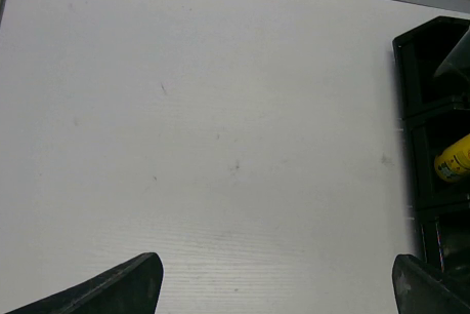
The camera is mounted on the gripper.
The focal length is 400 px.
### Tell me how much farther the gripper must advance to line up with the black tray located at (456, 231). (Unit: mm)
226

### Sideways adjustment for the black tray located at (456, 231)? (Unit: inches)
8.4 right

